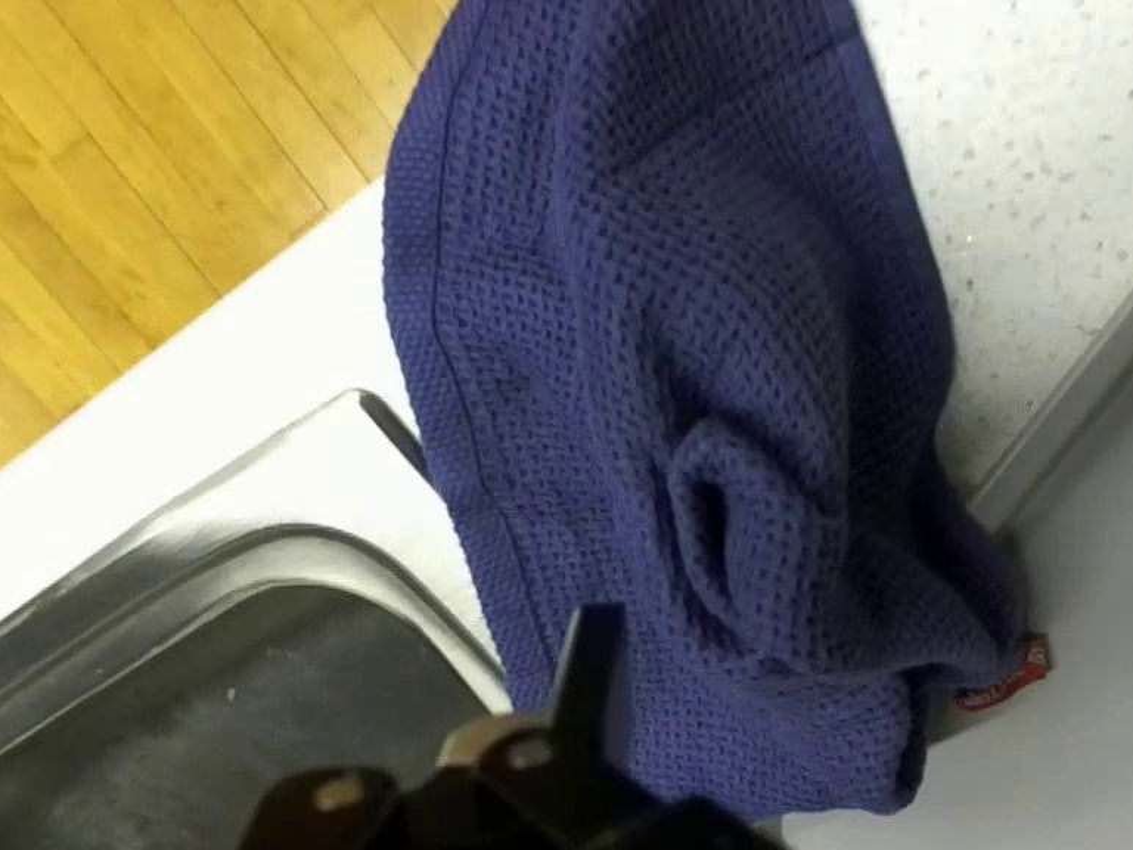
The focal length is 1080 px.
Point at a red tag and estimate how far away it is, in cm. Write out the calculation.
Pixel: (978, 698)
Opposite edges: (971, 711), (1048, 647)
Apparent size = √((1048 − 971)² + (711 − 647)²) = 100 px
True size ≈ 3.4 cm
Distance from the camera = focal length × true size ÷ apparent size = 1080 × 3.4 ÷ 100 = 36.7 cm
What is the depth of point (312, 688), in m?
0.543
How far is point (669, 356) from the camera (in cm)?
26.0
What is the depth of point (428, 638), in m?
0.376
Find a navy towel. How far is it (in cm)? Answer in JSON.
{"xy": [670, 312], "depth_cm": 25.5}
